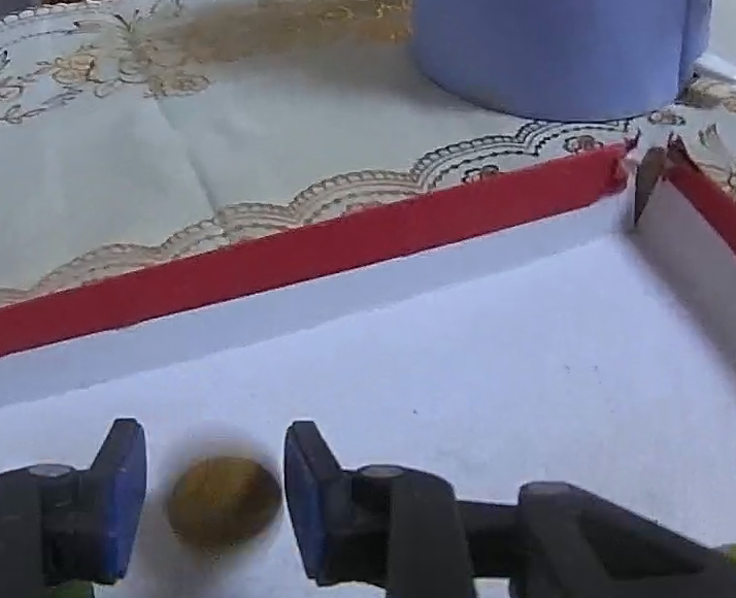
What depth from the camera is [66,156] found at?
0.34m

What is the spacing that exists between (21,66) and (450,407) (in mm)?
350

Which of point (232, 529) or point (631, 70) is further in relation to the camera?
point (631, 70)

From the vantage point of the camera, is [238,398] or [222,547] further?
[238,398]

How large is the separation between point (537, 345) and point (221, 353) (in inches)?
3.88

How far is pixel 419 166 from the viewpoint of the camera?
31.7 centimetres

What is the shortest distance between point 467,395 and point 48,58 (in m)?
0.34

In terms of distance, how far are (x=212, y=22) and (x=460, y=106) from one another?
0.18m

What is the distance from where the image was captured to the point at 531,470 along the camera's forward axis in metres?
0.20

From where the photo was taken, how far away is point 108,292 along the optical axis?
21.8cm

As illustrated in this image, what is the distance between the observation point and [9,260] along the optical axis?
28.1cm

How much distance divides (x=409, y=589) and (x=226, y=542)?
126 millimetres

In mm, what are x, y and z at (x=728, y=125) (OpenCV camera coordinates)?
(175, -78, 332)

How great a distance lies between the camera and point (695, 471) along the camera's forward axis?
201 millimetres

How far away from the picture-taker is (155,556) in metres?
0.19

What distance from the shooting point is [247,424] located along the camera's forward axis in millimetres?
218

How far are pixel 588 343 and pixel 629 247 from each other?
0.160 ft

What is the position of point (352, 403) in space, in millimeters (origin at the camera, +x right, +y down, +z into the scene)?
(-4, 30, 223)

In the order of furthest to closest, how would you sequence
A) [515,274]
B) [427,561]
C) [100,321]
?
[515,274], [100,321], [427,561]

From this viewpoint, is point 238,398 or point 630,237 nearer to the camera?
point 238,398

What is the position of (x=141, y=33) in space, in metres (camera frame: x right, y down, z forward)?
(-0.134, -0.162, 0.434)

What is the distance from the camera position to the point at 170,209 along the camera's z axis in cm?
30.1

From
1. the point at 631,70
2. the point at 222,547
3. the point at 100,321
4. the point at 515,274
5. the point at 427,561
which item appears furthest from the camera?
the point at 631,70
